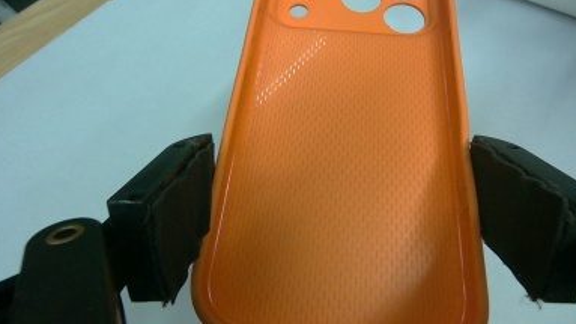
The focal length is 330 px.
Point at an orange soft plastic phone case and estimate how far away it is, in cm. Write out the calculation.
Location: (345, 166)
Opposite edges: (223, 143), (468, 143)
Span in pixels = 468 - 223 = 245 px
Real span ≈ 6.8 cm
Distance = focal length × real span / span in pixels = 330 × 6.8 / 245 = 9.2 cm
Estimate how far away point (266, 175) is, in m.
0.09
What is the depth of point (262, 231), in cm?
8.6
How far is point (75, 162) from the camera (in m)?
0.21
